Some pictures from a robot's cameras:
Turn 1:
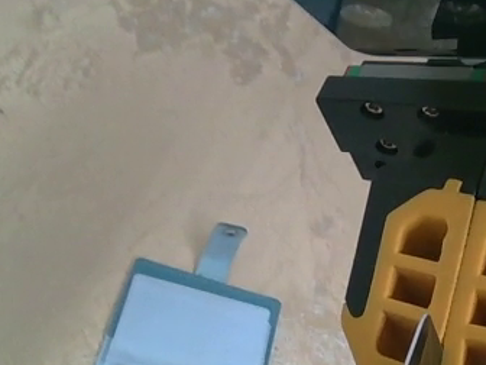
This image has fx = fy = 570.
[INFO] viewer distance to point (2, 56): 18.0 in
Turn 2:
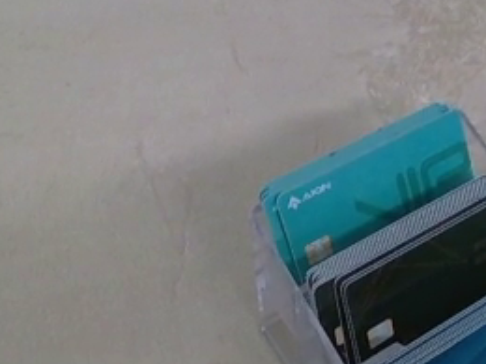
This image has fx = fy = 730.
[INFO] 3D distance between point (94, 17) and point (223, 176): 4.8 in
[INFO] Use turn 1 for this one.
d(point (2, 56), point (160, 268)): 8.2 in
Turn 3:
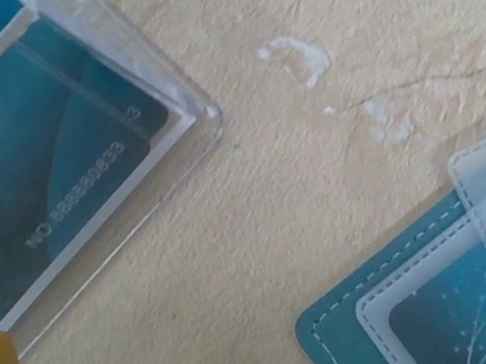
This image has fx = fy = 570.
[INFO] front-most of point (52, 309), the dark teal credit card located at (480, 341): The dark teal credit card located at (480, 341)
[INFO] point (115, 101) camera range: 4.1 in
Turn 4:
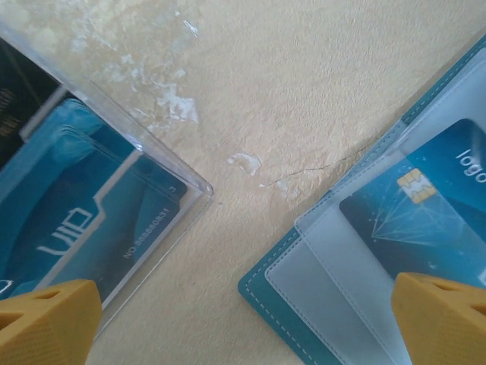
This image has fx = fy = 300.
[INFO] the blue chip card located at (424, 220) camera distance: 4.6 in
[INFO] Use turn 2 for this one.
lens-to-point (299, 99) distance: 14.8 in
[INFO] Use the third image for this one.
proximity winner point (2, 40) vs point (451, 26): Point (2, 40)
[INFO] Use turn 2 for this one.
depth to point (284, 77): 15.1 in
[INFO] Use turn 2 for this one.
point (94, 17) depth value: 15.6 in
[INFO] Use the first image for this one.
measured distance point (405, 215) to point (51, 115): 14.2 in
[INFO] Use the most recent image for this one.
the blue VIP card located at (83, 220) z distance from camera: 4.3 in
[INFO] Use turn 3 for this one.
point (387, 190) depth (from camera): 4.3 in
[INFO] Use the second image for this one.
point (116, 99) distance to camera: 14.5 in
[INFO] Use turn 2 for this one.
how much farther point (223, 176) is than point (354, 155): 3.0 in
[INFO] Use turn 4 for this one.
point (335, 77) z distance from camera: 5.4 in
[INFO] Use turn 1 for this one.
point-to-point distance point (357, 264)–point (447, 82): 2.0 in
